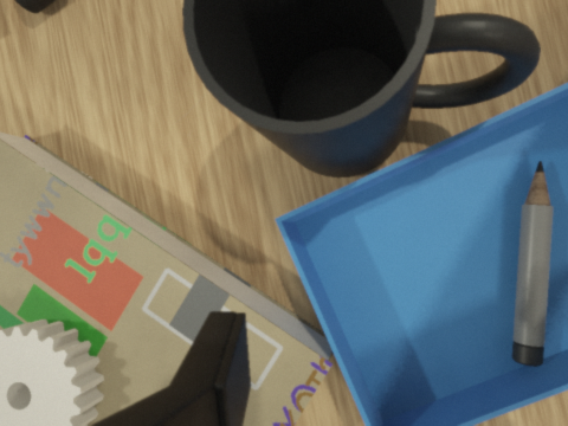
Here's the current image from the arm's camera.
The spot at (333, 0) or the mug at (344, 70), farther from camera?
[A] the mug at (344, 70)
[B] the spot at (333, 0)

A

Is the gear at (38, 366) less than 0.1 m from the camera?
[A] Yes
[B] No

B

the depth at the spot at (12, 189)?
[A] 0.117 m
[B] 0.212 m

B

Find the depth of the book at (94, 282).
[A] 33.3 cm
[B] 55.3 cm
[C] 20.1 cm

C

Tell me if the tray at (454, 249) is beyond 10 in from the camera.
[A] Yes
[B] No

B

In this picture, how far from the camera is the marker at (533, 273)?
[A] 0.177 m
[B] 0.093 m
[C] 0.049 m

A

